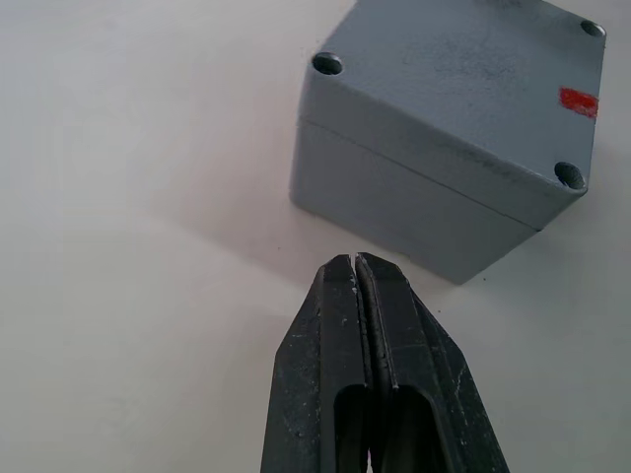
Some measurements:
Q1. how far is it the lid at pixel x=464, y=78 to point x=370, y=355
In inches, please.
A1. 3.2 in

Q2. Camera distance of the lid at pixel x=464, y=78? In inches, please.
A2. 4.1 in

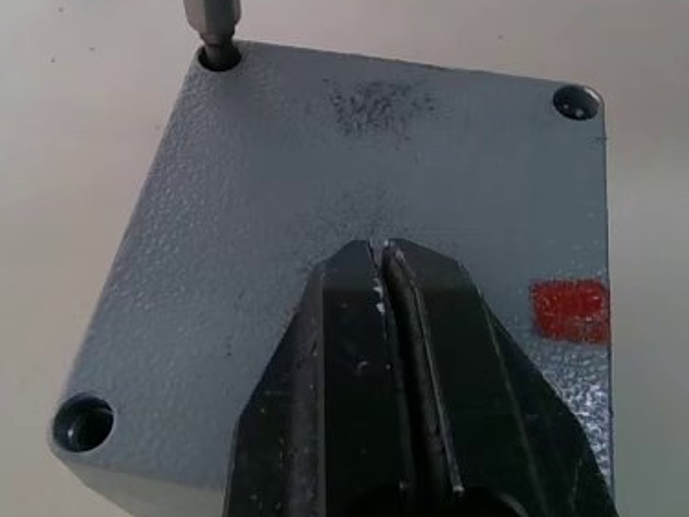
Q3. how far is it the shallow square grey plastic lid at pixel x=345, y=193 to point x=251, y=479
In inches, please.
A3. 2.1 in

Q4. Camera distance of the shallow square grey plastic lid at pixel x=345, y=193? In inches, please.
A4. 4.3 in

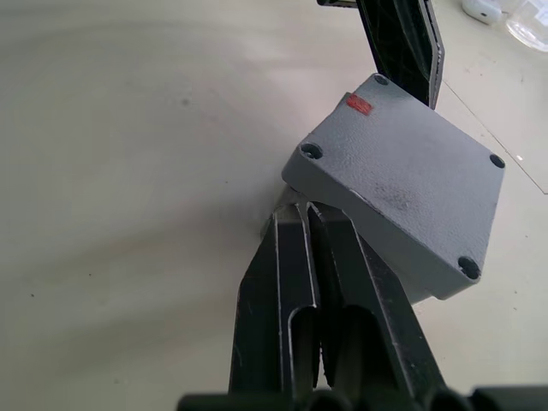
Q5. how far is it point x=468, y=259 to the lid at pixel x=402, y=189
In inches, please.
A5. 1.1 in

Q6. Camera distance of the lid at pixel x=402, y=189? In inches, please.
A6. 4.4 in

